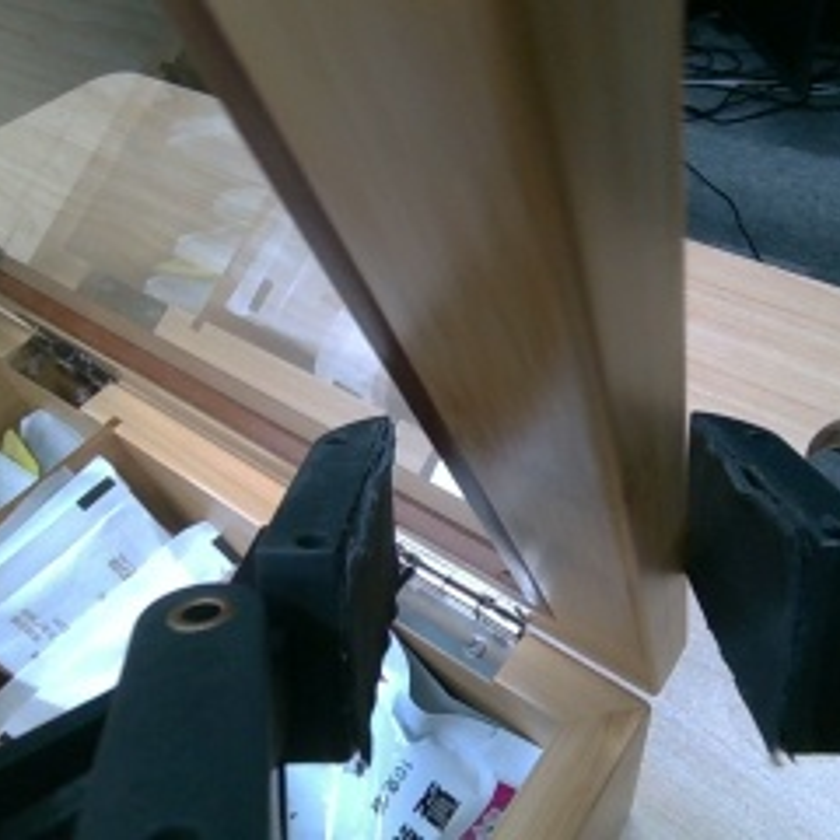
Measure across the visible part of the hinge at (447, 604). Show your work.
Real size ~ 1.5 cm
Edge pixels: (427, 637), (468, 572)
Size in the image = sqrt((468 - 427)**2 + (637 - 572)**2) = 77 px
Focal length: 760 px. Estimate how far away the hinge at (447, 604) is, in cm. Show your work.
Distance = focal length * real size / size in the image = 760 * 1.5 / 77 = 14.8 cm
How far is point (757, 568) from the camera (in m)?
0.080
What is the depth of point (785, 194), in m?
1.435
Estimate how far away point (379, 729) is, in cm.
15.2
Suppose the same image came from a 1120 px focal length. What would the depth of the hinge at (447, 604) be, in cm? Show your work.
Distance = focal length * real size / size in the image = 1120 * 1.5 / 77 = 21.8 cm
